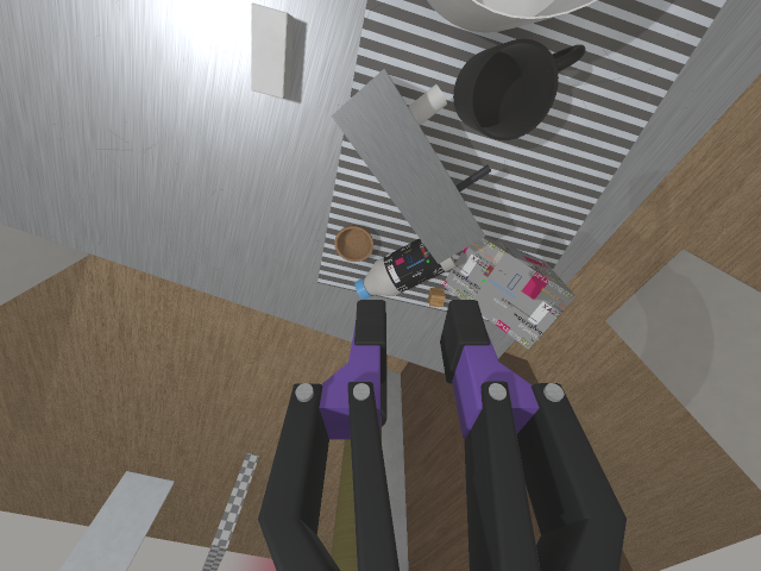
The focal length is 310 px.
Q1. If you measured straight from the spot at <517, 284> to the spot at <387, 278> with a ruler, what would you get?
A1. around 17 centimeters

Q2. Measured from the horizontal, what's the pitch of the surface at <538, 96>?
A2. around 90 degrees

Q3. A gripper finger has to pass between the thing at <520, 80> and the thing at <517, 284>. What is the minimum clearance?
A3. around 13 centimeters

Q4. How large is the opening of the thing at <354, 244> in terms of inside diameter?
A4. around 5 centimeters

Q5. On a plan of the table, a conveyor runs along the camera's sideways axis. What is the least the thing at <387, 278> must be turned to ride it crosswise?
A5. around 57 degrees

